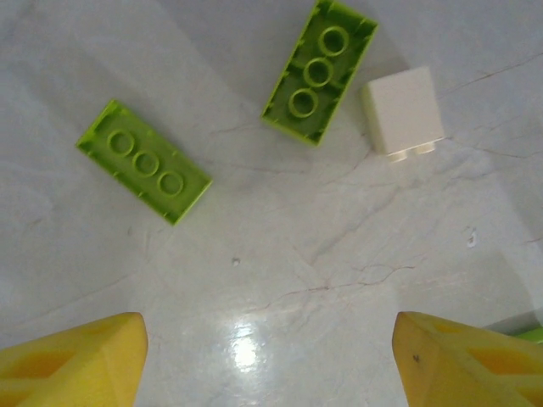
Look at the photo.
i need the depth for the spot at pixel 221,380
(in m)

I'd estimate 0.195 metres.

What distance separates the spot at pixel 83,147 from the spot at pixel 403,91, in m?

Approximately 0.162 metres.

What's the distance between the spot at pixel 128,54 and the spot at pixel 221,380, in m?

Best guess: 0.189 metres.

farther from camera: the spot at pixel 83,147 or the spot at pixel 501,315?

It would be the spot at pixel 501,315.

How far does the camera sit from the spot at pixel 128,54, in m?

Estimated at 0.173 metres.

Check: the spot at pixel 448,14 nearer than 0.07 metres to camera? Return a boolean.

false

